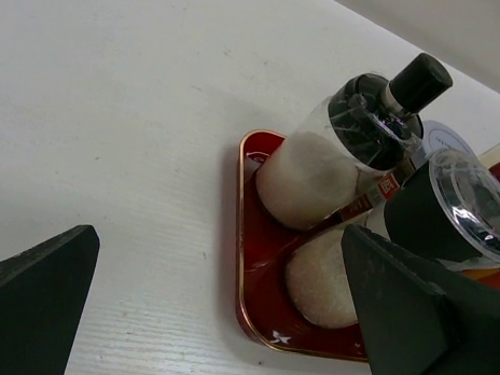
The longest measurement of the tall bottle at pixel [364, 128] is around 143 mm.
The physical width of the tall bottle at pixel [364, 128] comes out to 58 mm.
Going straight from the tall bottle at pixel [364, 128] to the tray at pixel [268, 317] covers 131 mm.
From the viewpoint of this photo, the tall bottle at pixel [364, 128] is 235 mm away.
